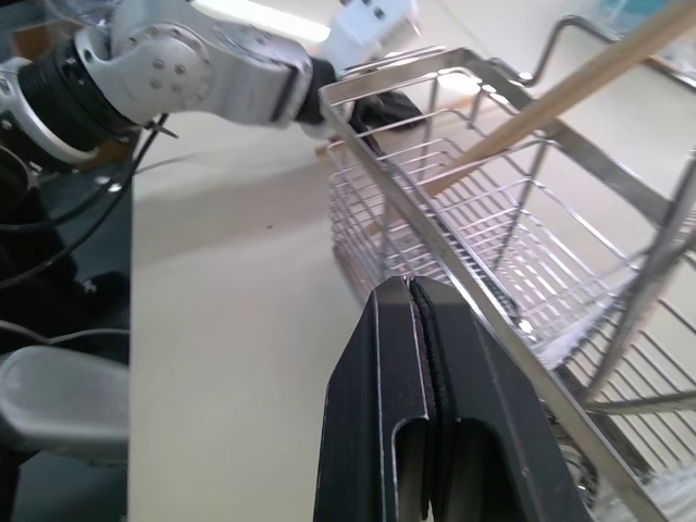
Which one is deeper in the image, point column 377, row 273 or point column 175, row 183?
Answer: point column 175, row 183
Are the camera and point column 87, row 92 separated by more than 48 centimetres? Return a boolean.
Answer: false
Which one's further back, point column 257, row 85 or point column 394, row 343?
Answer: point column 257, row 85
Does point column 237, row 47 fall at a range of less than 17 centimetres from the camera? Return a boolean.
Answer: false
Find the distance between point column 107, row 21 and the camera. (in centimeters)
Answer: about 24.9 centimetres
